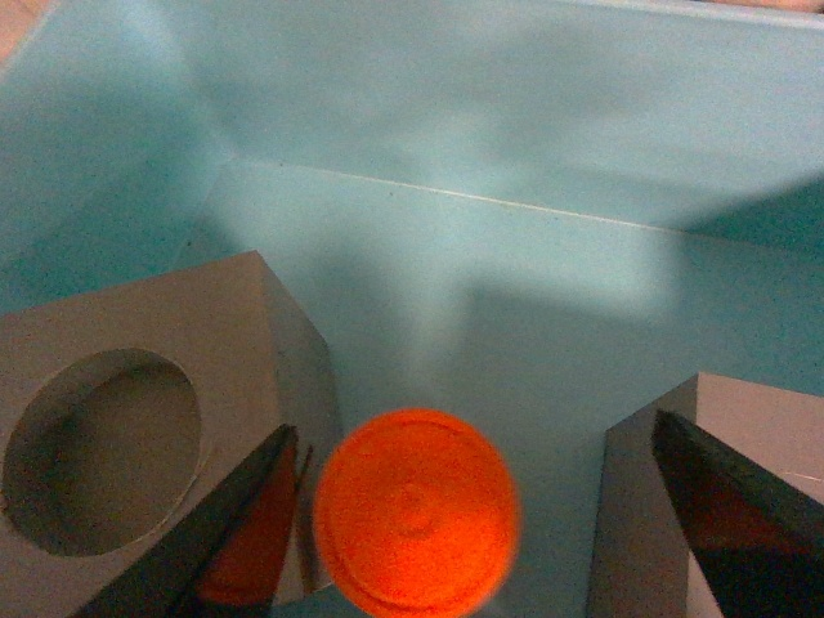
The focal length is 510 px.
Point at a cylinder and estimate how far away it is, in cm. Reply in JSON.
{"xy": [415, 506], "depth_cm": 11.0}
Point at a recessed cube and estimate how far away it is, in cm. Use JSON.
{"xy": [130, 412], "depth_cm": 13.7}
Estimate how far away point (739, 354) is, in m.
0.211
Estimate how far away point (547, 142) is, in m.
0.208
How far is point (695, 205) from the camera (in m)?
0.217
